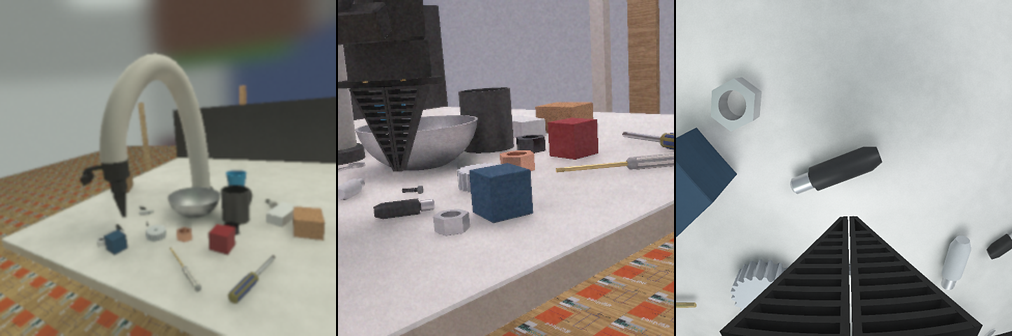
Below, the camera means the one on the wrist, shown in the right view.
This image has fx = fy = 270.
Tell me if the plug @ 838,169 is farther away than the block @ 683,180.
Yes
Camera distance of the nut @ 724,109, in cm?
14.3 cm
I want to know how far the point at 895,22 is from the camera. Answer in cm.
13.5 cm
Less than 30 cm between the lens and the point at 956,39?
Yes
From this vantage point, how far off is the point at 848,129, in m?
0.157 m
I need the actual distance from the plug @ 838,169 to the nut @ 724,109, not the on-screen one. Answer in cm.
7.4 cm
